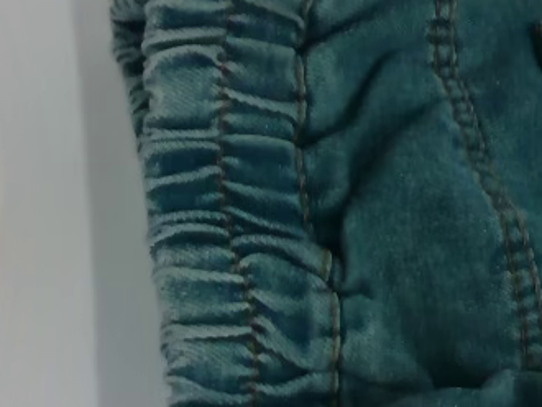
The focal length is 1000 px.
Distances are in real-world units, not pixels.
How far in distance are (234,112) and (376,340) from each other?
6.0 centimetres

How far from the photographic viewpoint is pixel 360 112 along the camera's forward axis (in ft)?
0.798

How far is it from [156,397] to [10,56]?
3.15 inches

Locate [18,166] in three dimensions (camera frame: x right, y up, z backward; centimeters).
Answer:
(-5.3, 0.8, -21.7)

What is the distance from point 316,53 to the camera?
0.772 feet

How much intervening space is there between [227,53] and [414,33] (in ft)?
0.188

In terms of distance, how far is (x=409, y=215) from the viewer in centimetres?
23.6

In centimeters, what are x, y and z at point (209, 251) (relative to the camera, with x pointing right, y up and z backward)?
(-1.3, -1.0, -21.5)

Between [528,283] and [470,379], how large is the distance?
0.098 ft

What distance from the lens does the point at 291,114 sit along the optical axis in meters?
0.232

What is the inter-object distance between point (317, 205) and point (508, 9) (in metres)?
0.089

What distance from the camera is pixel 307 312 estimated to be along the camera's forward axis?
217 millimetres

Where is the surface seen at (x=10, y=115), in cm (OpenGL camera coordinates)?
(-5.5, 1.8, -22.0)

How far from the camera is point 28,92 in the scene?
22.4 cm

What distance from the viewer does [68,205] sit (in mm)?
219

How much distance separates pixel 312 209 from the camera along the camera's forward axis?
0.754ft

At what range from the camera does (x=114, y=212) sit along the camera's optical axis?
222 millimetres
